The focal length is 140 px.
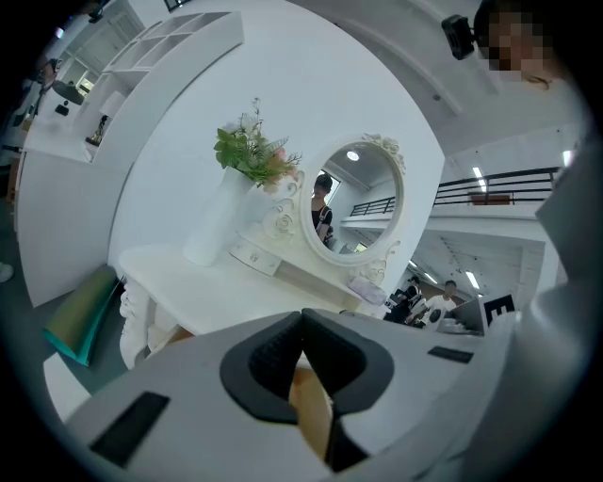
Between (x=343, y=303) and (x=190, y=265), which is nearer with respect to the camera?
(x=190, y=265)

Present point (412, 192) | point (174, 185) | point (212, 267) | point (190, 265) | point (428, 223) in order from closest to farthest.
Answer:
point (190, 265)
point (212, 267)
point (174, 185)
point (412, 192)
point (428, 223)

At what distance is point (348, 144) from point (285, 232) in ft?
1.63

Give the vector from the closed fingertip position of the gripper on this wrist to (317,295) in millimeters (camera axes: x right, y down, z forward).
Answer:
(61, 181, 451)

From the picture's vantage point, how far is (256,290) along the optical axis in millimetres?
362

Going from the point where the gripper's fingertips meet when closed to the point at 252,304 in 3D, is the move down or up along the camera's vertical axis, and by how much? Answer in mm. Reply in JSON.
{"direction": "down", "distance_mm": 98}

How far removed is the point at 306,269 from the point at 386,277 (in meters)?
0.49

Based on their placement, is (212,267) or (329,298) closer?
(212,267)

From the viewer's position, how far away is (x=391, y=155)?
597mm

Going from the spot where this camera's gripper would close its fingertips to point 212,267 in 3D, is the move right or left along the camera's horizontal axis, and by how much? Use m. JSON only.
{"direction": "left", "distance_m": 0.229}

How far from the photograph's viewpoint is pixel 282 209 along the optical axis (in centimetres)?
56.9

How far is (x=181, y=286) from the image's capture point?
0.672 feet

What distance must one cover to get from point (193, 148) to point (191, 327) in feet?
2.46

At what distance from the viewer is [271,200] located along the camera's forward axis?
56.8 cm

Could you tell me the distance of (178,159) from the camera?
51.0 cm

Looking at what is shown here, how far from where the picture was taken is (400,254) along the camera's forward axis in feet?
2.25

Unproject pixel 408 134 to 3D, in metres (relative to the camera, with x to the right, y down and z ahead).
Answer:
(0.646, -0.626, 0.612)

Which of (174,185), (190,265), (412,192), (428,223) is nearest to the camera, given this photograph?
(190,265)

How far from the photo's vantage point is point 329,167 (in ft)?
1.93

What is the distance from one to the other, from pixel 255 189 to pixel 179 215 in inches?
15.38

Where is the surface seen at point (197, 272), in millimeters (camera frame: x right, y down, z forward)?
(-227, 75, 269)

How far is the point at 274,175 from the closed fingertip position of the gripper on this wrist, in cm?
28.4

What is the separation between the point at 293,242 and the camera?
0.60 metres

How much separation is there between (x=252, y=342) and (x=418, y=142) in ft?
3.81

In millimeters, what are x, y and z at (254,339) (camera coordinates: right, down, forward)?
(-25, 55, 66)

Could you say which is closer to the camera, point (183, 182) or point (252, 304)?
point (252, 304)

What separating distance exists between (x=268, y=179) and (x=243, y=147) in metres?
0.09
